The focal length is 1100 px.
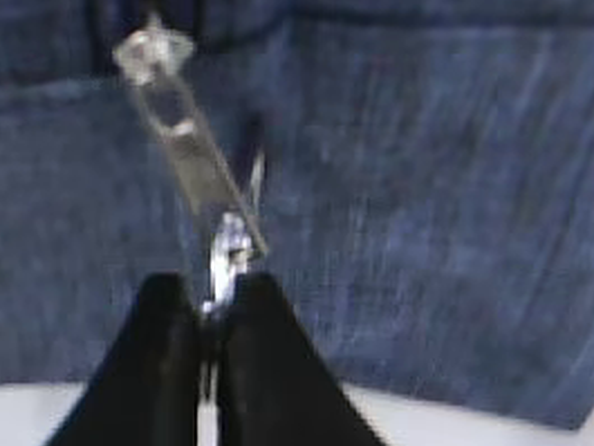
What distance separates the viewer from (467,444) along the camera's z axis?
168 mm

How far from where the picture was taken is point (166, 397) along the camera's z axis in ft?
0.30

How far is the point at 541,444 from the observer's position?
0.17 m

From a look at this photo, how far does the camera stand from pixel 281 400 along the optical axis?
0.303 feet

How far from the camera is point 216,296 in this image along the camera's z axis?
112mm

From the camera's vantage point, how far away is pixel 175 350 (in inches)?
3.92
